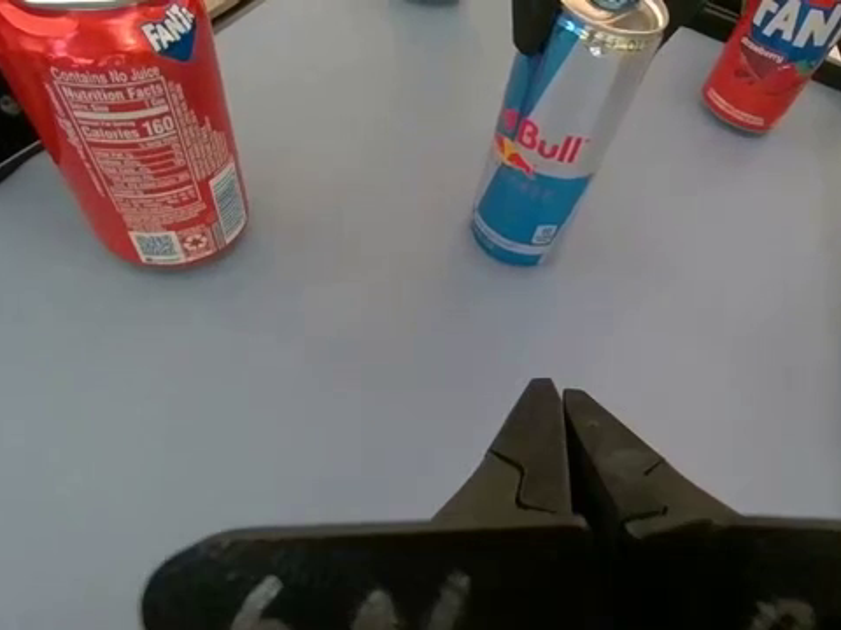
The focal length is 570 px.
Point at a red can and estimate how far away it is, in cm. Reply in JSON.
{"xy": [106, 62], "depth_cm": 17.1}
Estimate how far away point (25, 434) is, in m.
0.197
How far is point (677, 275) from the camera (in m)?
0.332
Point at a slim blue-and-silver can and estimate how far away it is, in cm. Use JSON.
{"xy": [573, 84], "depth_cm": 21.6}
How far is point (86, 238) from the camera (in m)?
0.252
